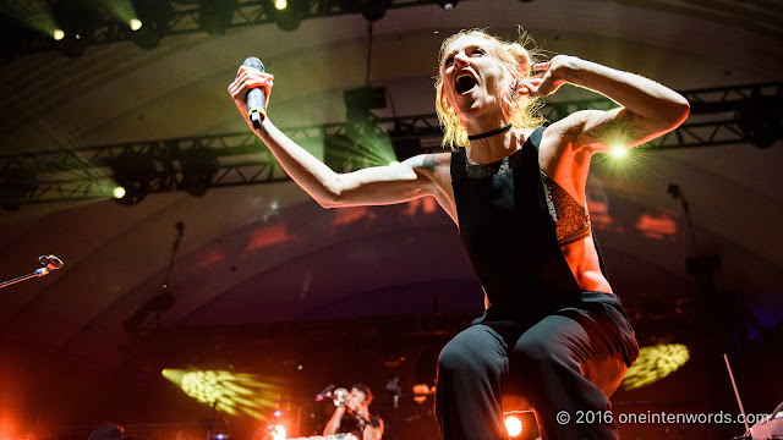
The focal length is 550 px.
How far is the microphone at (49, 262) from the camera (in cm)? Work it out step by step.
Edge pixels: (39, 262), (63, 262)
Physical span across the line of sight ≈ 17.3 cm
Span in pixels = 63 - 39 = 24 px
Distance = focal length · physical span / span in pixels = 550 · 17.3 / 24 = 396.5 cm
